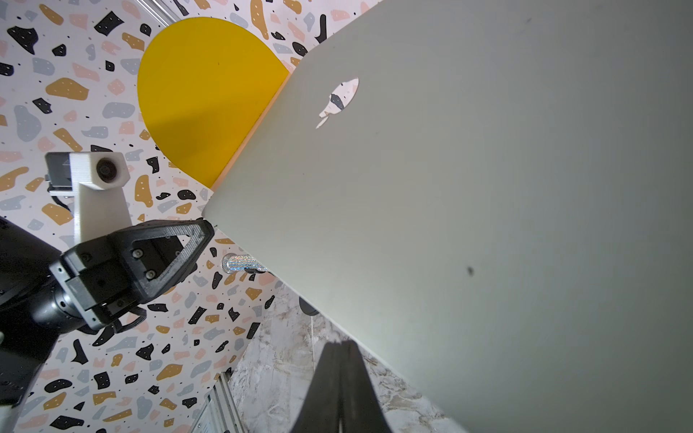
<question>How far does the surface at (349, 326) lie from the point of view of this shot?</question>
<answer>77 mm</answer>
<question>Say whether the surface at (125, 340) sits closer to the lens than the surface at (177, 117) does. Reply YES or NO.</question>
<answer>NO</answer>
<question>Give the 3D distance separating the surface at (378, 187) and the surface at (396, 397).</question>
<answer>471 mm</answer>
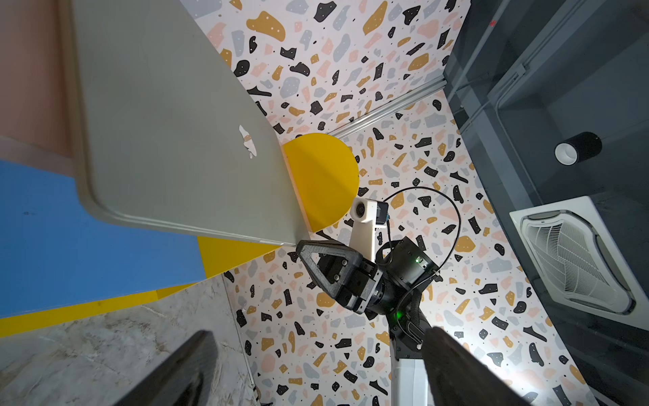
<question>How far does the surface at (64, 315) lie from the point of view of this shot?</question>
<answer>365 mm</answer>
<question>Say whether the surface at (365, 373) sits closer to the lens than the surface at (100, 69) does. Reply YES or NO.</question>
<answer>NO</answer>
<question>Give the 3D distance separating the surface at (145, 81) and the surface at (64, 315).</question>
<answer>454 mm</answer>
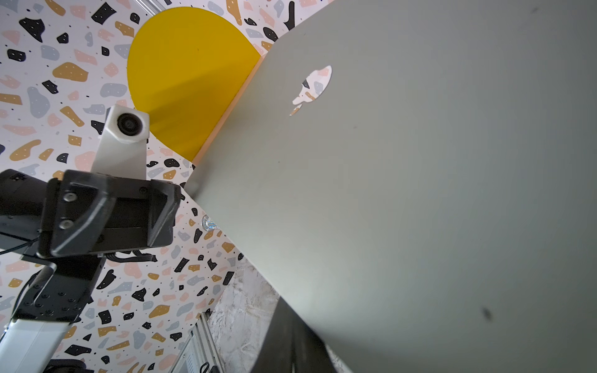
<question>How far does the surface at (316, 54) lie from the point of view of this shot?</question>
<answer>166 mm</answer>
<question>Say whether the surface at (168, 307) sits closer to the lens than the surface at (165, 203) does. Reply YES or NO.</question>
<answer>NO</answer>
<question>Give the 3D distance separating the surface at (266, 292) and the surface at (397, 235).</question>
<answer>664 mm</answer>
